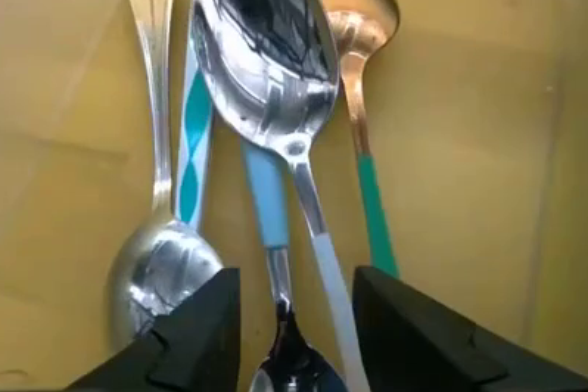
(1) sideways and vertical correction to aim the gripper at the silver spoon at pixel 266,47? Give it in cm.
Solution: left 0.9 centimetres; up 5.2 centimetres
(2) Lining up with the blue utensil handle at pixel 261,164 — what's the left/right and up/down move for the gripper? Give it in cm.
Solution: left 1.1 centimetres; up 1.8 centimetres
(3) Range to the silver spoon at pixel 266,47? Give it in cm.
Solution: 14.6 centimetres
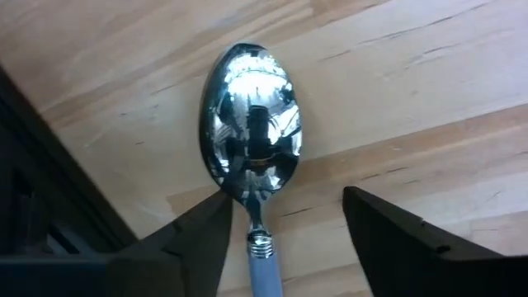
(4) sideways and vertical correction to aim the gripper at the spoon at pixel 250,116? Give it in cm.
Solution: left 1.5 centimetres; up 3.8 centimetres
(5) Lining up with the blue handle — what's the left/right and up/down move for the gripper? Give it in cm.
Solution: left 1.0 centimetres; down 3.8 centimetres
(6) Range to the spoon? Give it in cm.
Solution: 8.0 centimetres
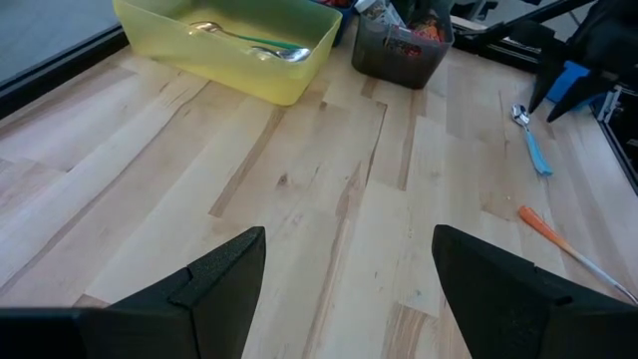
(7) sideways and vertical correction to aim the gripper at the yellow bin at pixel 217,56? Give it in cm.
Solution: left 13.6 centimetres; up 6.6 centimetres
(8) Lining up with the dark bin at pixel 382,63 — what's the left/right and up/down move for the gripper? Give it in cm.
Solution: right 7.9 centimetres; up 5.9 centimetres
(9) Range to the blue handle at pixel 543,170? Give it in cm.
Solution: 41.7 centimetres
